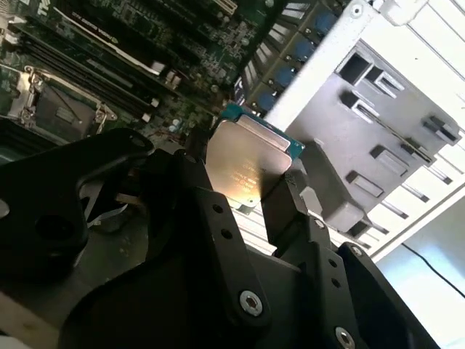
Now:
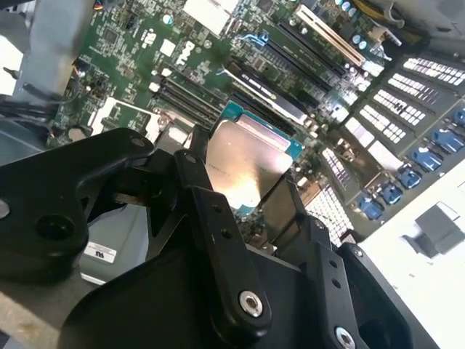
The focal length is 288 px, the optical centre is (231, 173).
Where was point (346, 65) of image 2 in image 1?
[220, 14]
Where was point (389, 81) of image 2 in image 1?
[270, 33]
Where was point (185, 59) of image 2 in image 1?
[47, 10]
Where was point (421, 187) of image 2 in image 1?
hidden
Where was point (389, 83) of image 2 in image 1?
[269, 35]
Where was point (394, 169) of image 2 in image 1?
hidden
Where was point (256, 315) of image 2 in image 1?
on the gripper
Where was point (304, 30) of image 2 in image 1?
out of view
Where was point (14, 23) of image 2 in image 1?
out of view
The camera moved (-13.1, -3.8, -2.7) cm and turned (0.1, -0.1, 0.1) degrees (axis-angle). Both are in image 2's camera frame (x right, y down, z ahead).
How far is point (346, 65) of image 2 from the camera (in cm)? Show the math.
Same point in image 1: (220, 14)
Lens distortion: small
Without the rotation = (220, 14) rotated by (-0.1, 0.1, -0.1) degrees = (220, 15)
Parallax in x = 220 - 346 = -126 px
Pixels from centre = 220 - 231 = -11 px
Depth = (focal length * move right - pixels from centre * move ahead) / parallax = (288 * (-13.1) - (-11) * (-2.7)) / (-126) = (-3772.8 - 29.7) / (-126) = -3802.5 / (-126) = 30.2 cm
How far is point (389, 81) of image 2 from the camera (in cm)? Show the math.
Same point in image 1: (270, 33)
Lens distortion: small
Without the rotation = (270, 33) rotated by (-0.1, 0.1, -0.1) degrees = (270, 34)
Parallax in x = 270 - 389 = -119 px
Pixels from centre = 270 - 231 = 39 px
Depth = (focal length * move right - pixels from centre * move ahead) / parallax = (288 * (-13.1) - 39 * (-2.7)) / (-119) = (-3772.8 - (-105.3)) / (-119) = -3667.5 / (-119) = 30.8 cm
